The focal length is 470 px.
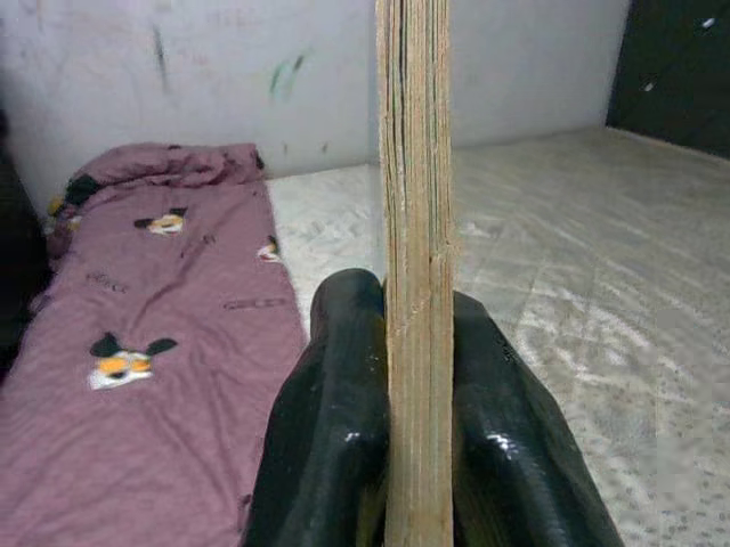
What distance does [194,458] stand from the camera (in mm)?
531

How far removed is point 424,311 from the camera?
6.5 cm

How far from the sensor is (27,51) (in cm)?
107.0

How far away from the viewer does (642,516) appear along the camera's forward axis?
461mm

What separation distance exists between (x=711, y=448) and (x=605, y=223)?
592 mm

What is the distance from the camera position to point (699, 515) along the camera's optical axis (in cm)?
46.0

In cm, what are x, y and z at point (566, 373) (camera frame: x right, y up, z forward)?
(27.5, -14.1, 63.3)

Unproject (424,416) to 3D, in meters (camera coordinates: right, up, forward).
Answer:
(0.008, -0.020, 0.064)

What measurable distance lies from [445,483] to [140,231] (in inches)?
43.13

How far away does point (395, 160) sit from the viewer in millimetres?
68

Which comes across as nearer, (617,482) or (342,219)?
(617,482)

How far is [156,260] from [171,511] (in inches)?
22.09

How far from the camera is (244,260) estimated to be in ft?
2.959

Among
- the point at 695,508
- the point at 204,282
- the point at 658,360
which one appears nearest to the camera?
the point at 695,508

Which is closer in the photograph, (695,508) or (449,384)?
(449,384)

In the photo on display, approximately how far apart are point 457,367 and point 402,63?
4.6cm

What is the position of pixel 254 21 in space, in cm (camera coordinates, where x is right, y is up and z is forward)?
(-28.7, 64.8, 119.8)

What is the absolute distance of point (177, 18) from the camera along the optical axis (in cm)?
114.0

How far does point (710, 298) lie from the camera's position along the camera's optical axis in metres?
0.762

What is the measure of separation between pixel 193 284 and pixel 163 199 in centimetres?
41.7

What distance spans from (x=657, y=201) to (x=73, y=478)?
125.9cm

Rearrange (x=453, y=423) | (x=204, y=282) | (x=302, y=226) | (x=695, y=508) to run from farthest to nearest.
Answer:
1. (x=302, y=226)
2. (x=204, y=282)
3. (x=695, y=508)
4. (x=453, y=423)

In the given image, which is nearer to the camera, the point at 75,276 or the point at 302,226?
the point at 75,276
